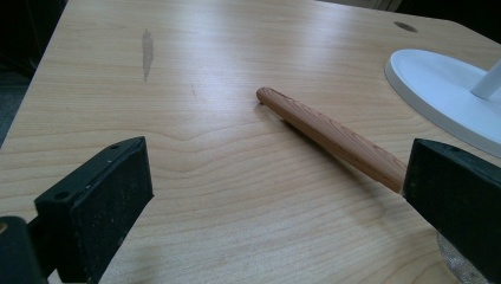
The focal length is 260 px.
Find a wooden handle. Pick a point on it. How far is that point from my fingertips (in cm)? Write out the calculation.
Where the fingertips would meet: at (273, 146), depth ≈ 11.2 cm
Wooden handle: at (331, 136), depth ≈ 16.5 cm
Forward = object depth - fingertip depth = 16.5 - 11.2 = 5.3 cm
Right of the fingertips ≈ 4.2 cm
Down from the fingertips ≈ -0.5 cm
Straight-line distance = √(forward² + right² + down²) = √(5.3² + 4.2² + (-0.5)²) = 6.8 cm
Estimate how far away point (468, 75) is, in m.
0.33
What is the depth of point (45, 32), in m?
1.08
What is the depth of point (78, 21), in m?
0.24
